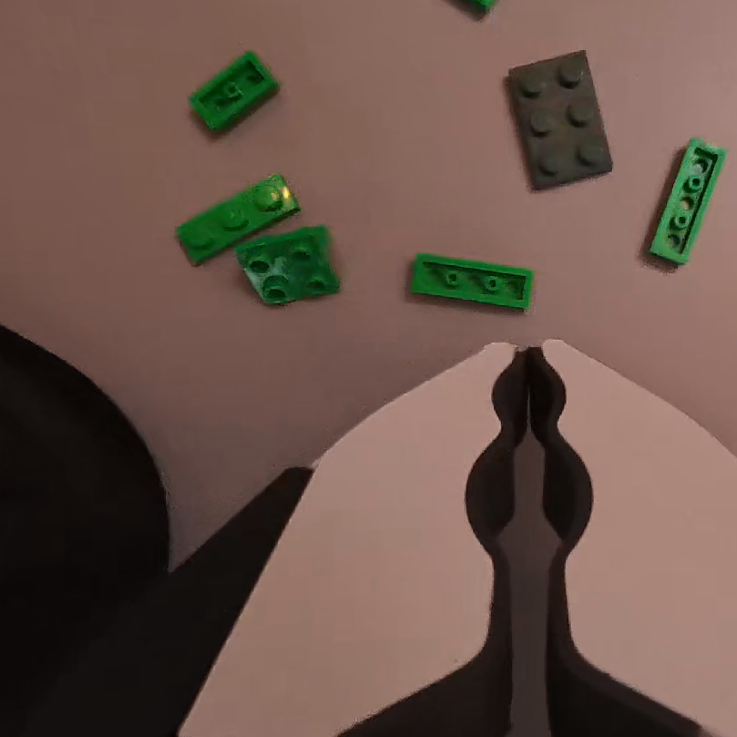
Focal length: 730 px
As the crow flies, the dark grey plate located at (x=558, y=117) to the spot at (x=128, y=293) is 3.8 inches.
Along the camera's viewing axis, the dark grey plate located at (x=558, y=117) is 5.7 inches out.
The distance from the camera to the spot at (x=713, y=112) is 5.5 inches.
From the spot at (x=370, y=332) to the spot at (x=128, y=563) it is 2.6 inches.
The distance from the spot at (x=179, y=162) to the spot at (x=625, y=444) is 4.5 inches.
